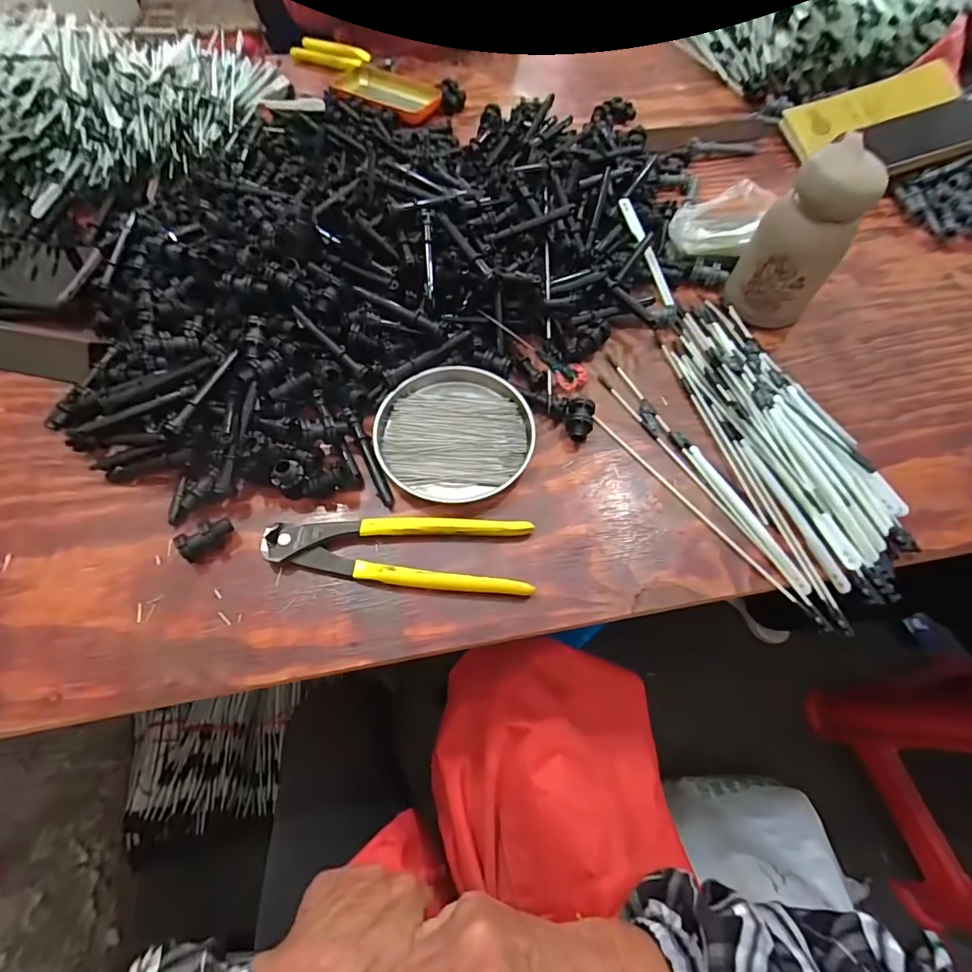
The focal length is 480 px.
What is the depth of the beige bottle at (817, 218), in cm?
43.6
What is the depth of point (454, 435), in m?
0.409
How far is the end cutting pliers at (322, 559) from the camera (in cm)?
36.8
